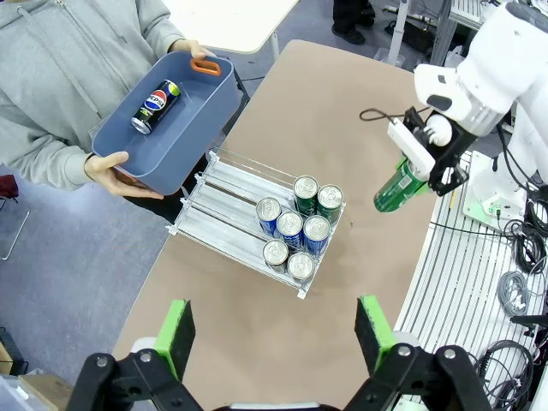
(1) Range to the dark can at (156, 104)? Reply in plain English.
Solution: Relative to the camera, the dark can at (156, 104) sits at a depth of 586 mm.
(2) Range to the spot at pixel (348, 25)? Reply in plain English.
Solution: Relative to the camera, the spot at pixel (348, 25) sits at a depth of 2100 mm.
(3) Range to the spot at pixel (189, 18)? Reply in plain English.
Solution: Relative to the camera, the spot at pixel (189, 18) sits at a depth of 1111 mm.
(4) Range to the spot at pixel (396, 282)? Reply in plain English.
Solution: Relative to the camera, the spot at pixel (396, 282) sits at a depth of 670 mm.
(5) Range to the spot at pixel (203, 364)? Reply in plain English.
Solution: Relative to the camera, the spot at pixel (203, 364) sits at a depth of 645 mm.
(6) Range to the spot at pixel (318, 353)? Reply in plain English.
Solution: Relative to the camera, the spot at pixel (318, 353) sits at a depth of 633 mm.
